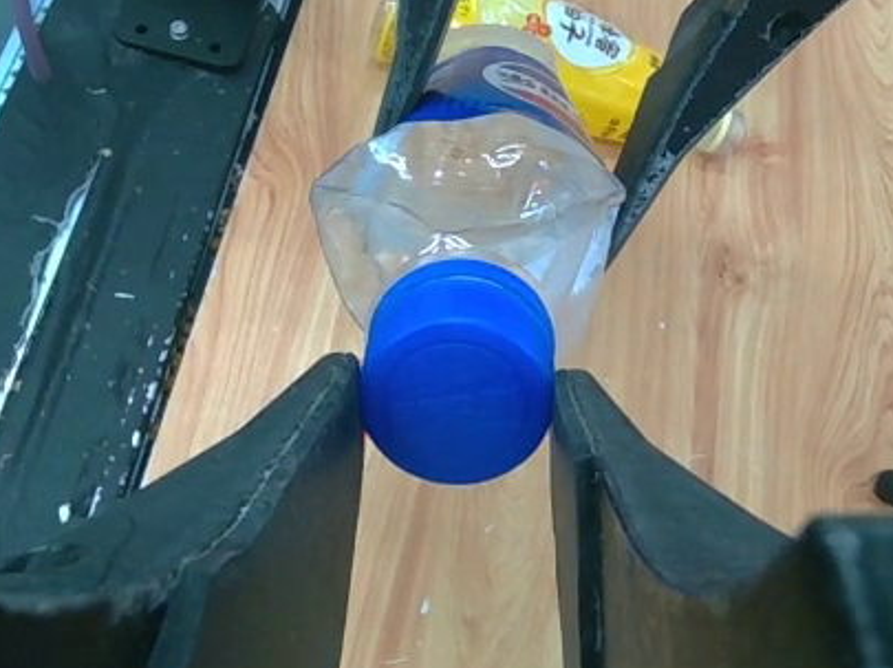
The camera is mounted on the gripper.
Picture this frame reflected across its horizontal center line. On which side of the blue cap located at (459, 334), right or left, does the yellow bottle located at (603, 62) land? Right
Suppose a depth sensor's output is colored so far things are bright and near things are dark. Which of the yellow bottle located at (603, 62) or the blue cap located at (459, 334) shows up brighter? The yellow bottle
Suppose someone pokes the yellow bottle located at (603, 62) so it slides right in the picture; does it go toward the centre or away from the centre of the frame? Away from the centre
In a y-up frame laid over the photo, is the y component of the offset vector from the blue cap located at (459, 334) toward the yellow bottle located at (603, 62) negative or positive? Positive
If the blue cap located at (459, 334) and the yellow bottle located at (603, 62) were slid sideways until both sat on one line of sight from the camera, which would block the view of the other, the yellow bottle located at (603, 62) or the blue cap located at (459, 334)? The blue cap
